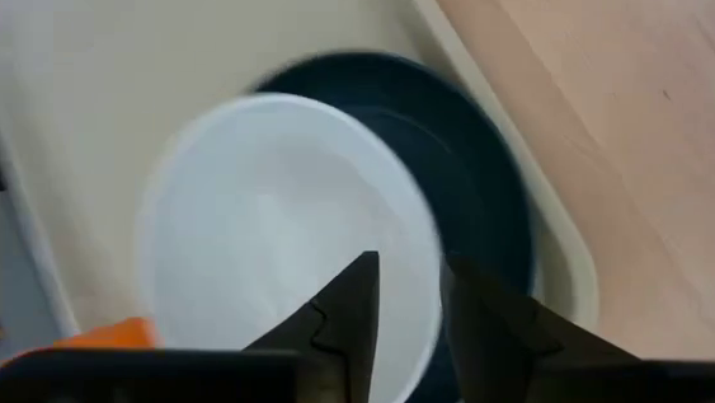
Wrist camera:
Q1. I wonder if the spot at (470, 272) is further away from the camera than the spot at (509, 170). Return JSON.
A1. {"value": false}

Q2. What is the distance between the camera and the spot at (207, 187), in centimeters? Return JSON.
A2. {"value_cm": 20.2}

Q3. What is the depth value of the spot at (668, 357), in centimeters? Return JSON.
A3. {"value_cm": 17.7}

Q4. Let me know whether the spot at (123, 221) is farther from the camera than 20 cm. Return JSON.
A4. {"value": true}

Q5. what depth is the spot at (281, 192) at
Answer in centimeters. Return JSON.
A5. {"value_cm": 21.4}

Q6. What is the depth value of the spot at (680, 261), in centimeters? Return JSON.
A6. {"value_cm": 17.6}

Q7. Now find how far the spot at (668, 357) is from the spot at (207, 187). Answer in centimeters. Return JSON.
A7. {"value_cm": 22.5}

